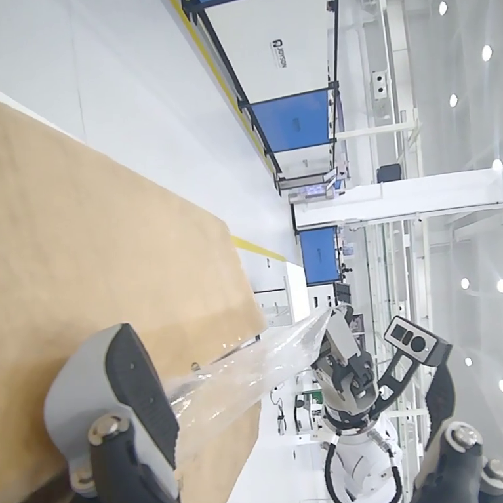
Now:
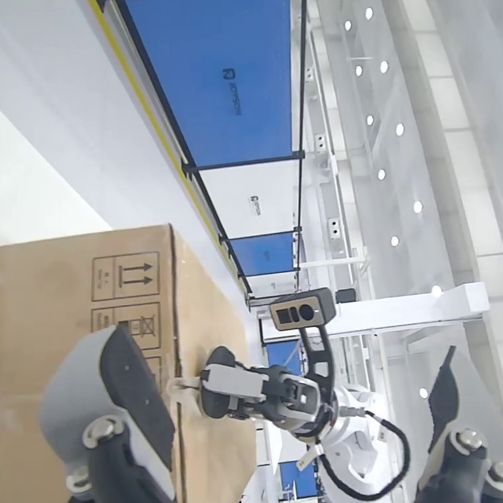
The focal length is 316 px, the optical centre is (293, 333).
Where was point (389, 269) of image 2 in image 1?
[443, 137]
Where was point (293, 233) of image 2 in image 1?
[328, 92]
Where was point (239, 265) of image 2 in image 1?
[264, 139]
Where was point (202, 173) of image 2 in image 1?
[209, 11]
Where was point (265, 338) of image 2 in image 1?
[299, 225]
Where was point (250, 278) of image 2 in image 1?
[278, 154]
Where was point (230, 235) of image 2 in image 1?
[251, 98]
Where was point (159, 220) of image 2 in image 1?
[156, 82]
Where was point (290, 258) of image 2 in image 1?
[325, 127]
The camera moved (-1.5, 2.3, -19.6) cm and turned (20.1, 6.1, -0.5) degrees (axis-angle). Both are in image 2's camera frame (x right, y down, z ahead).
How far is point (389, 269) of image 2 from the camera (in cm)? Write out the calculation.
Match in image 1: (443, 137)
Lens distortion: too large to triangulate
Estimated depth ≈ 661.9 cm
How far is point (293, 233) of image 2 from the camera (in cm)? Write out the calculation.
Match in image 1: (328, 92)
Lens distortion: too large to triangulate
Estimated depth ≈ 416.7 cm
